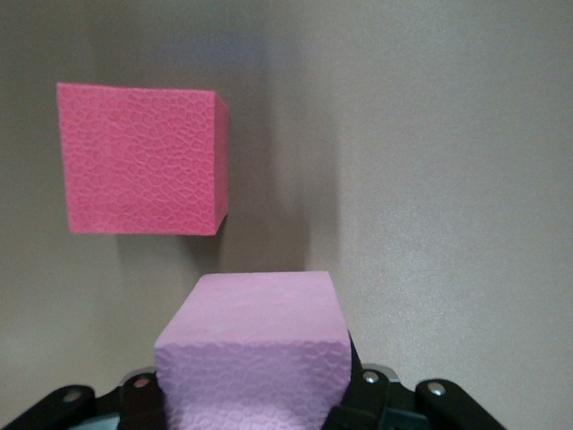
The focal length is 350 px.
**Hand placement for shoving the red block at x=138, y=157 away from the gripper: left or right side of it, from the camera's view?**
Right

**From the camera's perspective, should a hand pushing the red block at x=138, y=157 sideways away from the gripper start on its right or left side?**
Right

